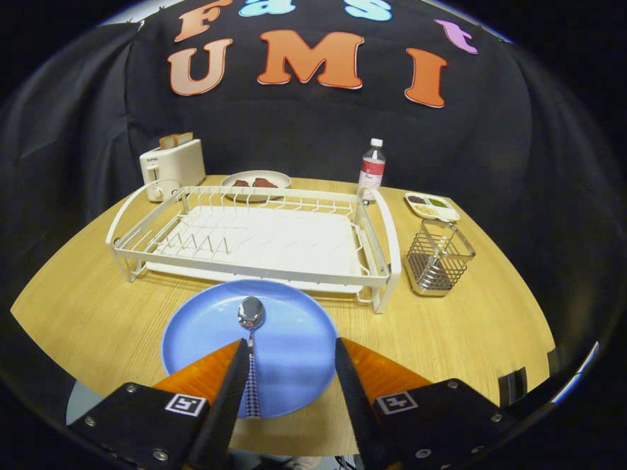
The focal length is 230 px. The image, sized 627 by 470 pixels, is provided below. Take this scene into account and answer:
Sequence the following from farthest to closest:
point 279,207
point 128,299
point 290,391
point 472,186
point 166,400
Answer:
1. point 472,186
2. point 279,207
3. point 128,299
4. point 290,391
5. point 166,400

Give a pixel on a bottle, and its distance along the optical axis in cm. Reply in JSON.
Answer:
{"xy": [372, 171], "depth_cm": 54.7}

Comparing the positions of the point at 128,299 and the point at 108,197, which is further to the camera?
the point at 108,197

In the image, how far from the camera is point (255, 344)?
210 mm

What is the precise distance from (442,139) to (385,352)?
0.82 m

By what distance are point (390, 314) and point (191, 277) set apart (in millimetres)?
284

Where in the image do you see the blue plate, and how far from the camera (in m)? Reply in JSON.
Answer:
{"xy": [297, 338], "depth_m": 0.220}

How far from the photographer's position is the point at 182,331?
0.665 ft

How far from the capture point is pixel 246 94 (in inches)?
25.10

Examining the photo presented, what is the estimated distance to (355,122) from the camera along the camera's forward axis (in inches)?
27.19

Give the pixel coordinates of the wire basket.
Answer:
(438, 258)

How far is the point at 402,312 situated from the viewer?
10.78 inches

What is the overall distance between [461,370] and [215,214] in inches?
21.65

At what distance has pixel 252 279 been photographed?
260 mm

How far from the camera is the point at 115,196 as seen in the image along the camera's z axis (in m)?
0.65

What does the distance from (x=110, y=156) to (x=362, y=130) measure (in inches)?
36.47

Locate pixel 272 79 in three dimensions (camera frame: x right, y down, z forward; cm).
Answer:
(-11.6, -60.4, 59.9)

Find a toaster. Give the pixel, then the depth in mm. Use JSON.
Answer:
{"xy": [171, 166], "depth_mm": 467}

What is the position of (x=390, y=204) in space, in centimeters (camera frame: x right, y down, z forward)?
(22.0, -10.2, 63.1)

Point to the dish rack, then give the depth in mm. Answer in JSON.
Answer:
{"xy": [255, 240], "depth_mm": 405}

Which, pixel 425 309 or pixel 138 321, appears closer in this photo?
pixel 138 321

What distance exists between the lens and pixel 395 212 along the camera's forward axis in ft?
1.92
